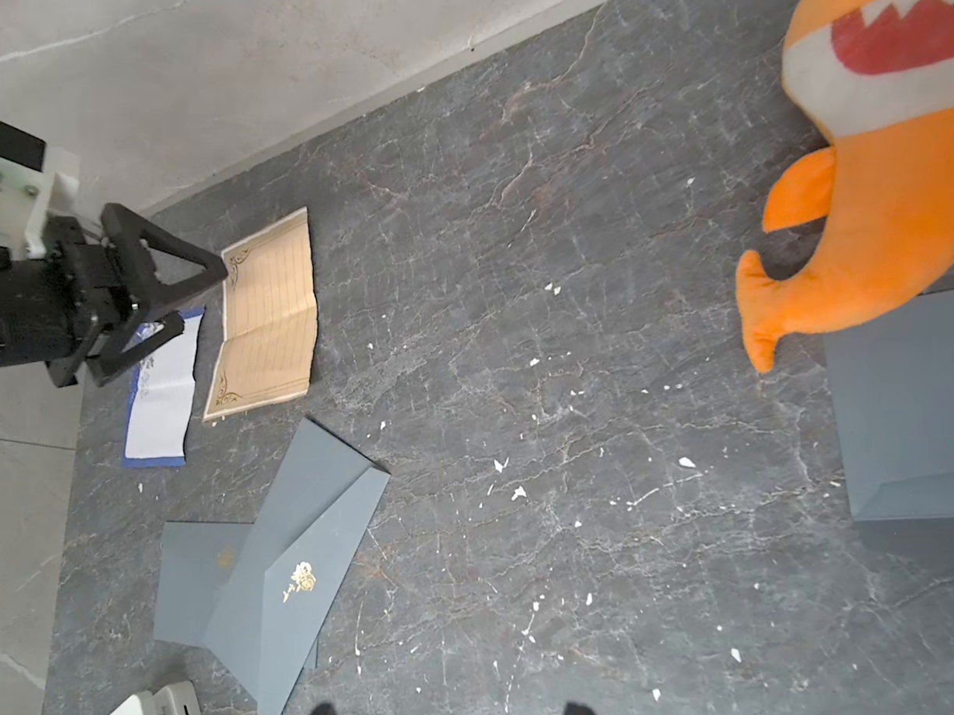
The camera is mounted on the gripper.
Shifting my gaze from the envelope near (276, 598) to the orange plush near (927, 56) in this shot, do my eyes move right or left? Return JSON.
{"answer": "right"}
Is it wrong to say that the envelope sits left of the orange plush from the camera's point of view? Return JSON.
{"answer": "no"}
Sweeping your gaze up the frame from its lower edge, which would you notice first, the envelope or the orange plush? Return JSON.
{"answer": "the envelope"}
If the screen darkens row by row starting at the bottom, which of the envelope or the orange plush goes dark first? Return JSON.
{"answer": "the envelope"}
